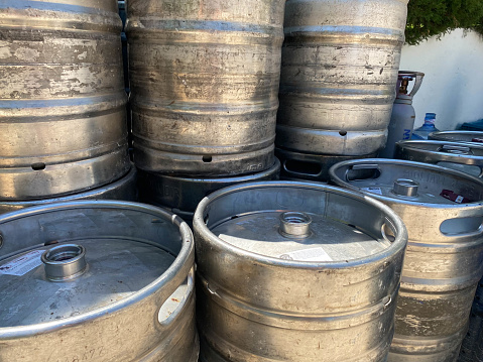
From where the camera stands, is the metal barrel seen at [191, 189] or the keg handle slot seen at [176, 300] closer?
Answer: the keg handle slot
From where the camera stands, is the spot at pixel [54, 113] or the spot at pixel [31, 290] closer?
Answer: the spot at pixel [31, 290]
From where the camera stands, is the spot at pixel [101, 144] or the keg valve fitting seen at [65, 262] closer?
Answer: the keg valve fitting seen at [65, 262]
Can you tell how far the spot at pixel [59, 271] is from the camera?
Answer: 104.2 cm
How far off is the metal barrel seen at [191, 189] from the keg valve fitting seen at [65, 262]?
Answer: 46.2 cm
